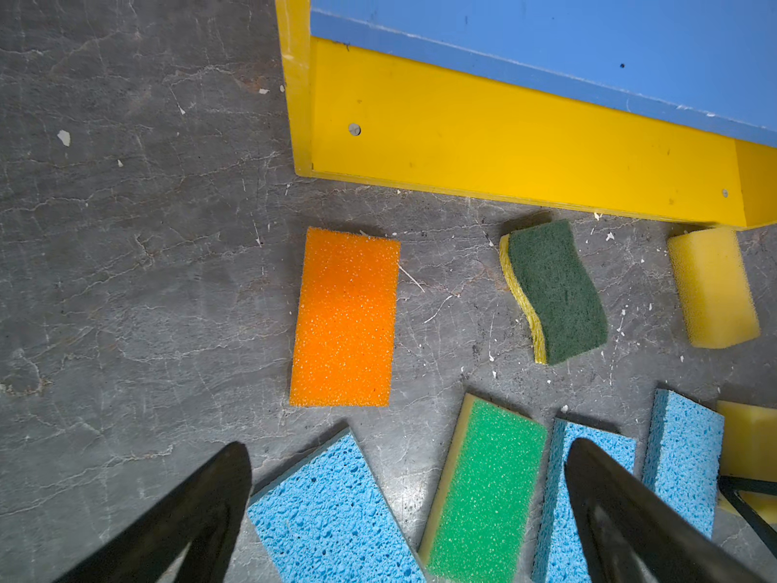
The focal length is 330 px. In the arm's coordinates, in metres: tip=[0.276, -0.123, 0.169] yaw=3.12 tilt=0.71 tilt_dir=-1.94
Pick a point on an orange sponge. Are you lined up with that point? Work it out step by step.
Orange sponge: at (345, 317)
Where the gripper would land, going straight down: (353, 396)
Gap right in the image: about -0.007 m
Gap up in the image: about 0.051 m
Image right, in the arm's axes = (cos(yaw), sin(yaw)) = (cos(3.12), sin(3.12)) = (-1.000, 0.022)
Image up, in the arm's axes = (-sin(yaw), cos(yaw)) = (-0.022, -1.000)
Move = gap right * image right + gap up * image up = -0.007 * (-1.000, 0.022) + 0.051 * (-0.022, -1.000) = (0.006, -0.051) m
Target = tip + move = (0.276, -0.123) + (0.006, -0.051) = (0.282, -0.174) m
Length of the move = sqrt(0.006^2 + (-0.051)^2) = 0.051 m
Lined up (within 0.02 m)? 0.051 >= 0.02, so no
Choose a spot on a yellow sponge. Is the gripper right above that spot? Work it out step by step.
Yellow sponge: at (712, 287)
Where the gripper would land, going straight down: (353, 396)
Gap right in the image: about 0.355 m
Gap up in the image: about 0.084 m
Image right, in the arm's axes = (cos(yaw), sin(yaw)) = (cos(3.12), sin(3.12)) = (-1.000, 0.022)
Image up, in the arm's axes = (-sin(yaw), cos(yaw)) = (-0.022, -1.000)
Move = gap right * image right + gap up * image up = 0.355 * (-1.000, 0.022) + 0.084 * (-0.022, -1.000) = (-0.357, -0.076) m
Target = tip + move = (0.276, -0.123) + (-0.357, -0.076) = (-0.081, -0.199) m
Length of the move = sqrt((-0.357)^2 + (-0.076)^2) = 0.365 m
Lined up (within 0.02 m)? 0.365 >= 0.02, so no
